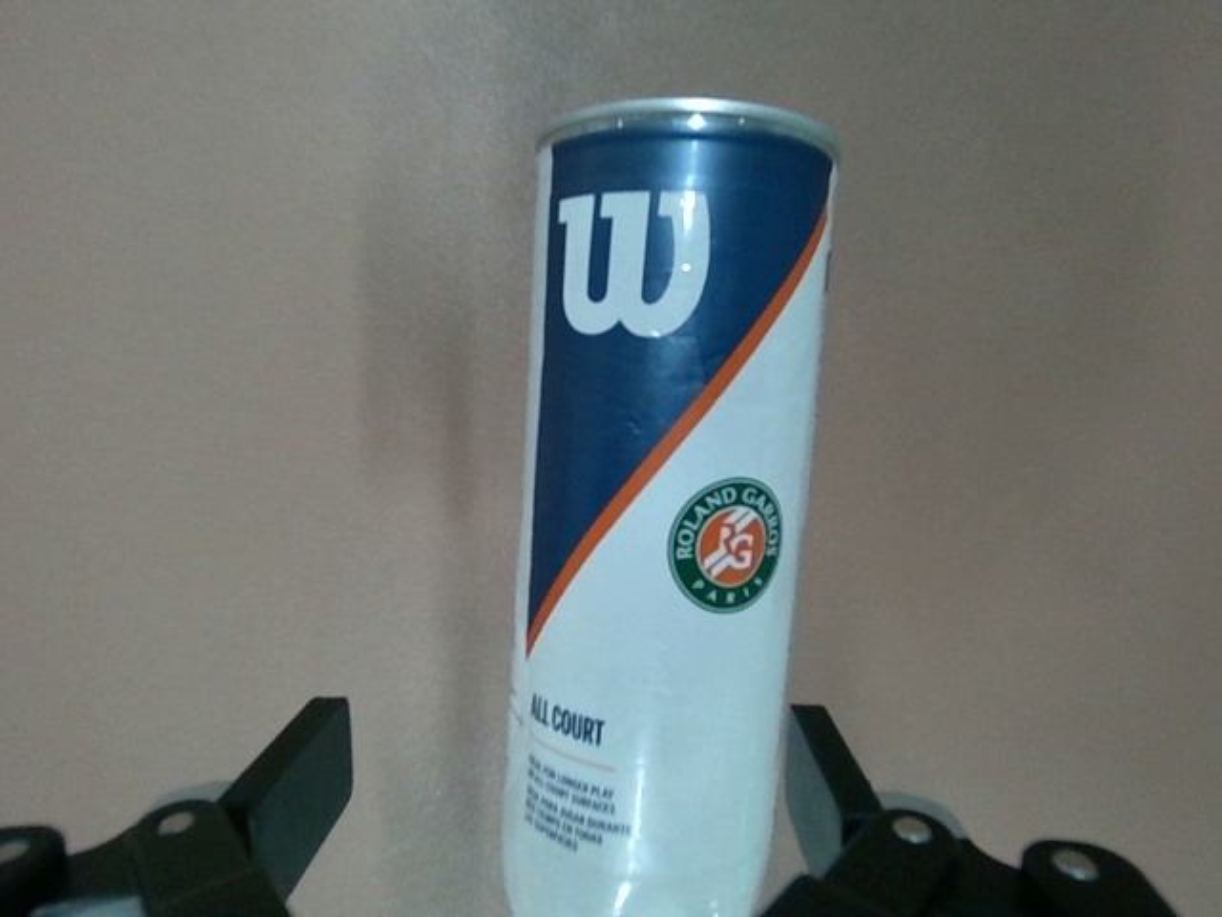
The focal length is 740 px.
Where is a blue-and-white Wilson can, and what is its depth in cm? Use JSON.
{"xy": [684, 211], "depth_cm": 15.2}
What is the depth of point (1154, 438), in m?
0.239
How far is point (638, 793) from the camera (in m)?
0.167
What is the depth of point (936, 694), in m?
0.246
